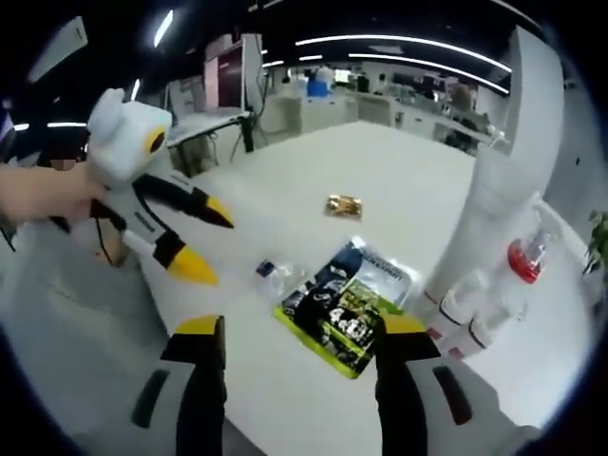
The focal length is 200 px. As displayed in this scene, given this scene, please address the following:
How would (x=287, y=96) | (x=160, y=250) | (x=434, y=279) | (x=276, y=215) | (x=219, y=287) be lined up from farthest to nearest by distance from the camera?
1. (x=287, y=96)
2. (x=276, y=215)
3. (x=219, y=287)
4. (x=434, y=279)
5. (x=160, y=250)

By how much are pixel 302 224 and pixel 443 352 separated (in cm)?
26.6

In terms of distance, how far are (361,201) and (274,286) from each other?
0.232 metres

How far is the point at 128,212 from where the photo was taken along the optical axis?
0.126m

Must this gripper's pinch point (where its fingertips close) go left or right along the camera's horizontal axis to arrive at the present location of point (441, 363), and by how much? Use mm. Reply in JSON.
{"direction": "right", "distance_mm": 41}

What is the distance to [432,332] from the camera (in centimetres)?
12.4

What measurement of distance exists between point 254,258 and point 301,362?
15.4cm

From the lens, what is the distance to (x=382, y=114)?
1.607 meters

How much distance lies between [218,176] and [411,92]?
4.554 metres

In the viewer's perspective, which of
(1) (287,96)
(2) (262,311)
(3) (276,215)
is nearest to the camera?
(2) (262,311)

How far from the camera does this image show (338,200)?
372mm

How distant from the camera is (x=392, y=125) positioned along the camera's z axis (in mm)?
1612

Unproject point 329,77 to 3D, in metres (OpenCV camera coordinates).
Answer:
(0.553, -2.923, 3.030)

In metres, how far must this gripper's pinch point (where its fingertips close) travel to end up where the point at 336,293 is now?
0.100

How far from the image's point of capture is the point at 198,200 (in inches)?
7.76

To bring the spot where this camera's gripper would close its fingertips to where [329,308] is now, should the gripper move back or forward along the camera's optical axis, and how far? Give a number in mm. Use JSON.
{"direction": "forward", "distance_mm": 80}

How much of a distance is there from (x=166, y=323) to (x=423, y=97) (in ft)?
14.759

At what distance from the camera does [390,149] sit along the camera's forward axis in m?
0.621

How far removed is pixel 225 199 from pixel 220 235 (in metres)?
0.113

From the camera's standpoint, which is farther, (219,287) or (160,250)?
(219,287)

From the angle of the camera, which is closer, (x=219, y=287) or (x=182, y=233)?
(x=219, y=287)

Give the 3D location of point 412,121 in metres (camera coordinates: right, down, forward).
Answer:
(1.264, -1.223, 1.769)

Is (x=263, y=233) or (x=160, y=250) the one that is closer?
(x=160, y=250)

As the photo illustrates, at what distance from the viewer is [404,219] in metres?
0.322

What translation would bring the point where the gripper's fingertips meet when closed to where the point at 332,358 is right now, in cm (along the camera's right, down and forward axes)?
(2.0, 7.0, 3.8)

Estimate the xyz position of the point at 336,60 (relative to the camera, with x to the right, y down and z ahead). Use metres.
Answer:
(0.872, -4.055, 3.494)

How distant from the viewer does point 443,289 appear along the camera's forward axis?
150 mm
